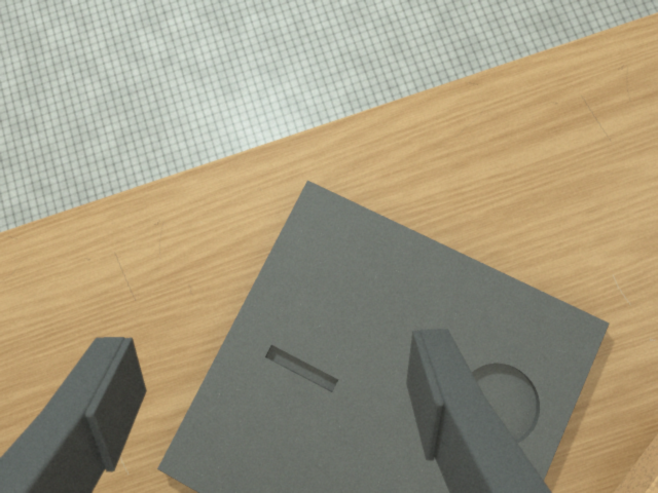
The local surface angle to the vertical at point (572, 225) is 90°.
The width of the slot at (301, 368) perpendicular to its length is 0.8 cm.
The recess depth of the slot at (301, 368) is 0.5 cm.
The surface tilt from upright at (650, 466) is 0°.
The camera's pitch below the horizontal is 81°.
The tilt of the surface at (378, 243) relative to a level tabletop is 0°.
